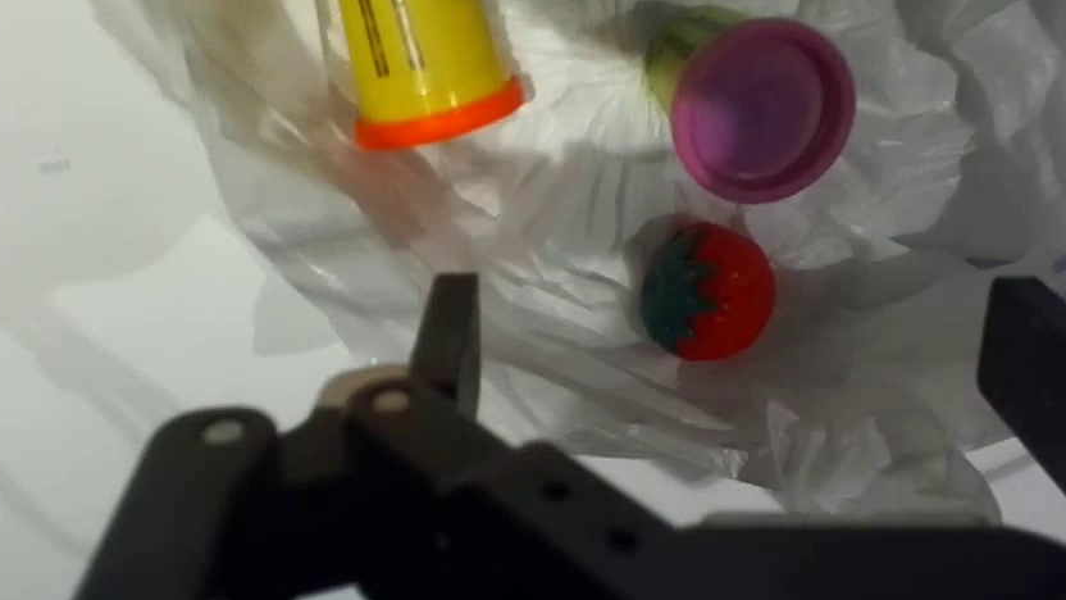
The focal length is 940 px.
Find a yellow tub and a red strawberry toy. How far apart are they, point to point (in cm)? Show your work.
Yellow tub: pixel (424, 27), depth ≈ 25.2 cm
Red strawberry toy: pixel (713, 291), depth ≈ 29.5 cm
Difference across the image ≈ 11.4 cm
Depth difference = 29.5 − 25.2 = 4.3 cm
Distance = √(difference across the image² + depth difference²) = √(11.4² + 4.3²) = 12.2 cm
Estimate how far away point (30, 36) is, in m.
0.289
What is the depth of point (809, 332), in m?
0.324
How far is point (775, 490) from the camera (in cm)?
27.6
